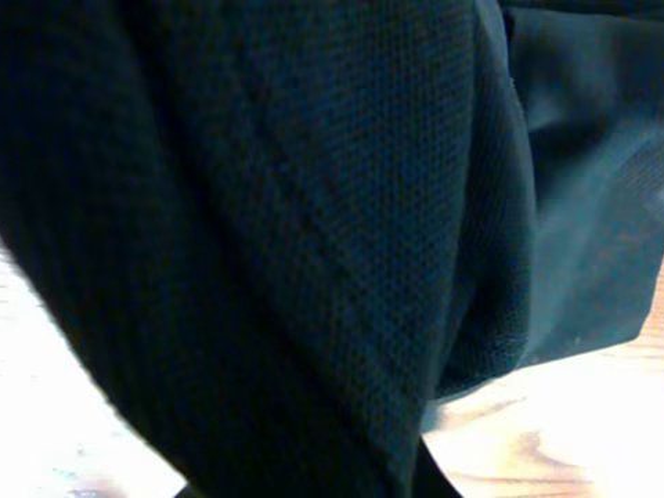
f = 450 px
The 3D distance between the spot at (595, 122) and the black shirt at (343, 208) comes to 20 cm.
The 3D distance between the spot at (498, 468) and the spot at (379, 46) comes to 32 cm.
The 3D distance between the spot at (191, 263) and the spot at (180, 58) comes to 3 cm.
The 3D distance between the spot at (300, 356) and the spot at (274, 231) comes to 2 cm.
